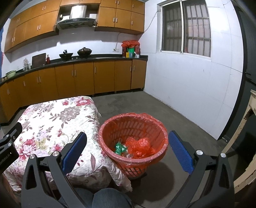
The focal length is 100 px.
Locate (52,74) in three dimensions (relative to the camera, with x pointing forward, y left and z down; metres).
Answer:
(1.335, 1.361, -0.540)

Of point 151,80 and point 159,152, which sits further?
point 151,80

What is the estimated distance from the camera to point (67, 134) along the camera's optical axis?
33.2 centimetres

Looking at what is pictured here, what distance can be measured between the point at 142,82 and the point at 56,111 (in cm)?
200.3

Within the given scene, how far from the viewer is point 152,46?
180.2 cm

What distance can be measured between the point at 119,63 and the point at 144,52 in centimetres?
72.9

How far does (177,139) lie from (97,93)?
6.687ft

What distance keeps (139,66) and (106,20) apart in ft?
4.180

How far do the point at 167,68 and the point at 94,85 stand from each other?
140.5 centimetres

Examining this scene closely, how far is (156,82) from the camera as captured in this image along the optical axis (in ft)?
6.317

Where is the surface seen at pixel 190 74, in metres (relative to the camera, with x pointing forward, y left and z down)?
(1.195, -0.923, -0.434)

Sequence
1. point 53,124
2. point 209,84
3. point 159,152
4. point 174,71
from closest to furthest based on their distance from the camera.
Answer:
point 159,152 → point 53,124 → point 209,84 → point 174,71

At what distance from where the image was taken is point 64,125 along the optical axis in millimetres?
380

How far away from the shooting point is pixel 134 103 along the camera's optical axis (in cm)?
176.5

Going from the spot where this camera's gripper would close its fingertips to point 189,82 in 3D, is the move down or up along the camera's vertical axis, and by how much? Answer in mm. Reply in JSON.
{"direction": "up", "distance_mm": 368}

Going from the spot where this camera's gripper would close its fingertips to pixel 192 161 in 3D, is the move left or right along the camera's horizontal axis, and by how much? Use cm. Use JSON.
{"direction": "right", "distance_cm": 5.5}

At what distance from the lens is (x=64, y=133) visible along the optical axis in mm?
333

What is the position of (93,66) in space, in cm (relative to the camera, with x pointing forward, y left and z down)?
(164.6, 62.4, -69.4)

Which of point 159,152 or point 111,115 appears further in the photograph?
point 111,115

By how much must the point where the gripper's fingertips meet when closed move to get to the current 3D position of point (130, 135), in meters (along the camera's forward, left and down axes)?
(0.401, -0.011, 0.138)

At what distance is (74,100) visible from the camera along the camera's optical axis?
61.1 cm

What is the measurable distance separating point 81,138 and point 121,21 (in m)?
2.346

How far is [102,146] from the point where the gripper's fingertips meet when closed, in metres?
0.222

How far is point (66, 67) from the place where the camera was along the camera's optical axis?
142.3 centimetres

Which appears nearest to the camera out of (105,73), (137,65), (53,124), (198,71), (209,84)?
(53,124)

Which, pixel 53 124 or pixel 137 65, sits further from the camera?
pixel 137 65

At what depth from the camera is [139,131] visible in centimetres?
51.3
